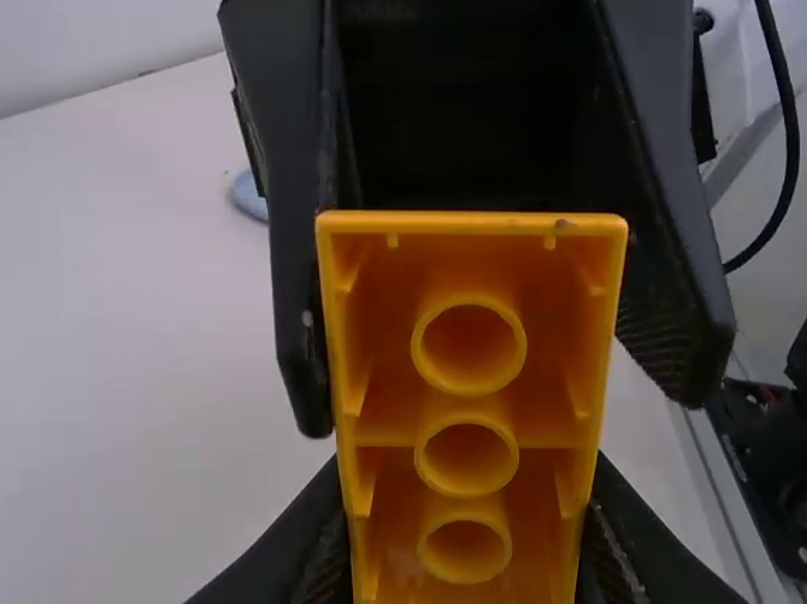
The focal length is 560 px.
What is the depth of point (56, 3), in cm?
48.9
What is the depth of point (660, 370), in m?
0.071
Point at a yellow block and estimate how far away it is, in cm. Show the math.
Location: (470, 321)
Edges: (334, 407), (602, 407)
Apparent span = 602 - 334 = 268 px
True span ≈ 3.3 cm
Distance = focal length · true span / apparent span = 560 · 3.3 / 268 = 6.9 cm
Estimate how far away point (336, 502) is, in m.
0.071
